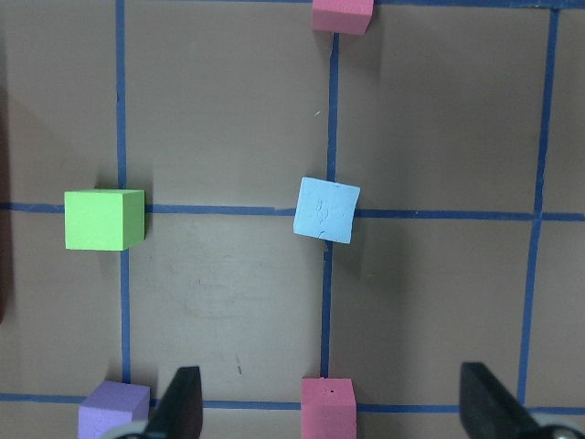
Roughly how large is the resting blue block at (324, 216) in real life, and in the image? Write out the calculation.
True size ~ 6.0 cm
Opposite edges: (320, 238), (331, 182)
Size in pixels = sqrt((331 - 320)**2 + (238 - 182)**2) = 57 px
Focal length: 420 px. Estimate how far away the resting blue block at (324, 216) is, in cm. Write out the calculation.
Distance from the camera = focal length * true size / size in pixels = 420 * 6.0 / 57 = 44.2 cm
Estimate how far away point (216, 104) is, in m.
0.483
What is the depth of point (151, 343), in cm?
51.5
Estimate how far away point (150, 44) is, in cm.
47.6
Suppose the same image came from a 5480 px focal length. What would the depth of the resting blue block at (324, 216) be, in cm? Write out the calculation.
Distance from the camera = focal length * true size / size in pixels = 5480 * 6.0 / 57 = 576.8 cm
